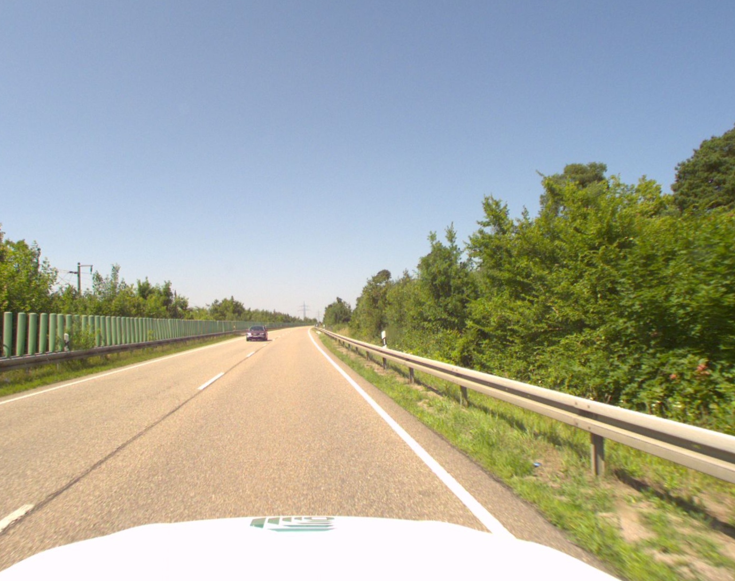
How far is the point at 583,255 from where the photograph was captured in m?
12.7

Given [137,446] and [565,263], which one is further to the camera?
[565,263]

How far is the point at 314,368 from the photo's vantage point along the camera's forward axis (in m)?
17.1

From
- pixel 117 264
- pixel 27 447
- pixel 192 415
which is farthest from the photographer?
pixel 117 264

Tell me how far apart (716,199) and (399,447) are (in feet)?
30.4

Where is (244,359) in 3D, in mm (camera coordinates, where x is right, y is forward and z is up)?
(-5242, 20979, -2877)

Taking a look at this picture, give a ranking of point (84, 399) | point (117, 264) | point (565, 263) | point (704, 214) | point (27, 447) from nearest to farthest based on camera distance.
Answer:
point (27, 447) → point (84, 399) → point (704, 214) → point (565, 263) → point (117, 264)

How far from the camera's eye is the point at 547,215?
1354 centimetres

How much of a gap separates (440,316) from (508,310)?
19.3ft

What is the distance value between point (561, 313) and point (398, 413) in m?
5.73

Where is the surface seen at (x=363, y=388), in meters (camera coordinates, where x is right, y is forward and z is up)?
(-0.17, 11.93, -2.23)

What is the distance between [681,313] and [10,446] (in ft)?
36.5

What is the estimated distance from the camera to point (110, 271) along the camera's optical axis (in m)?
32.2

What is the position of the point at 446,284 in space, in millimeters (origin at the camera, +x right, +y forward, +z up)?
(3010, 21936, 180)

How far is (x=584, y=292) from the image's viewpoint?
1244cm

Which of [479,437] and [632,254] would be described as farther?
[632,254]

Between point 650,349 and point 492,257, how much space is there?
7.53 meters

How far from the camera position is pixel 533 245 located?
14027mm

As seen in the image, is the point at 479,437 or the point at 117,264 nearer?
the point at 479,437

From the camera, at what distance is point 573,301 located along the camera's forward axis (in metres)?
12.8

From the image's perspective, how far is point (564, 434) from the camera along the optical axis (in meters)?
7.05

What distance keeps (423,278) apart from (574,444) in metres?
16.5

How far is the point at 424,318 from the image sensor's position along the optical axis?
2535 centimetres
